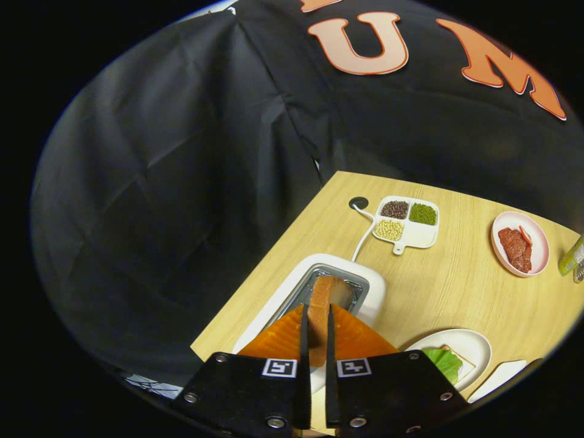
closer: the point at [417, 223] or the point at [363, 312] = point at [363, 312]
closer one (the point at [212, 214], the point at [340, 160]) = point at [212, 214]
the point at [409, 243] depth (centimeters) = 35.9
